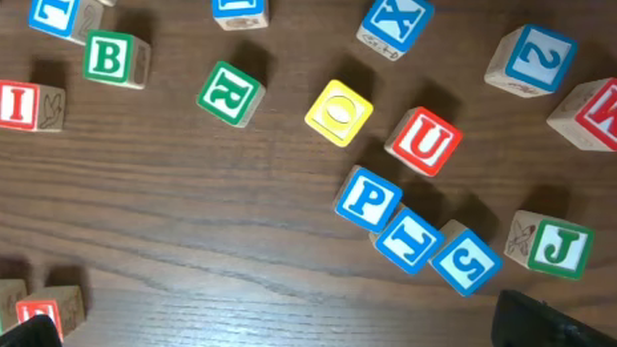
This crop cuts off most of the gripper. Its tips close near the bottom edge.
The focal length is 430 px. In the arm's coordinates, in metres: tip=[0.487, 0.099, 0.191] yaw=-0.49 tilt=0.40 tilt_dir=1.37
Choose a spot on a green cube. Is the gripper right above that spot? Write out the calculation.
Green cube: at (232, 95)
Going straight down, the gripper lands at: (299, 220)
Gap right in the picture: about -0.039 m
Gap up in the picture: about 0.079 m
Picture right, in the arm's axes = (cos(yaw), sin(yaw)) = (cos(-0.49), sin(-0.49)) = (0.882, -0.471)
Picture up, in the arm's axes = (-sin(yaw), cos(yaw)) = (0.471, 0.882)
Move = gap right * picture right + gap up * picture up = -0.039 * (0.882, -0.471) + 0.079 * (0.471, 0.882) = (0.003, 0.088) m
Goal = tip + move = (0.487, 0.099) + (0.003, 0.088) = (0.490, 0.187) m
Length of the move = sqrt(0.003^2 + 0.088^2) = 0.088 m
Lined up (within 0.02 m)? 0.088 >= 0.02, so no
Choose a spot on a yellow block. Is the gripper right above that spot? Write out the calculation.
Yellow block: at (341, 111)
Going straight down, the gripper lands at: (299, 220)
Gap right in the picture: about 0.025 m
Gap up in the picture: about 0.069 m
Picture right, in the arm's axes = (cos(yaw), sin(yaw)) = (cos(-0.49), sin(-0.49)) = (0.882, -0.471)
Picture up, in the arm's axes = (-sin(yaw), cos(yaw)) = (0.471, 0.882)
Move = gap right * picture right + gap up * picture up = 0.025 * (0.882, -0.471) + 0.069 * (0.471, 0.882) = (0.055, 0.049) m
Goal = tip + move = (0.487, 0.099) + (0.055, 0.049) = (0.542, 0.148) m
Length of the move = sqrt(0.055^2 + 0.049^2) = 0.074 m
Lined up (within 0.02 m)? 0.074 >= 0.02, so no
